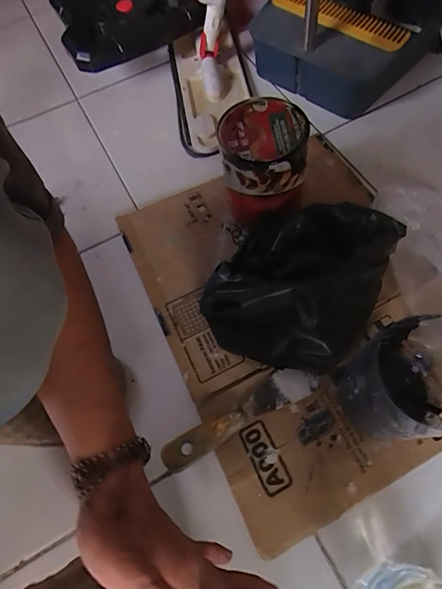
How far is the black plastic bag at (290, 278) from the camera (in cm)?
41.8
